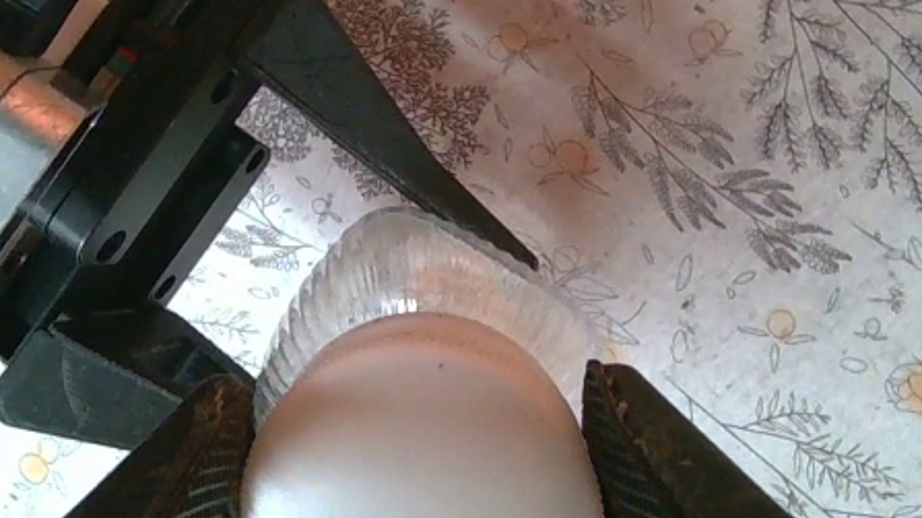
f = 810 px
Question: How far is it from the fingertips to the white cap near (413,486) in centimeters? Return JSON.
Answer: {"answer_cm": 1.5}

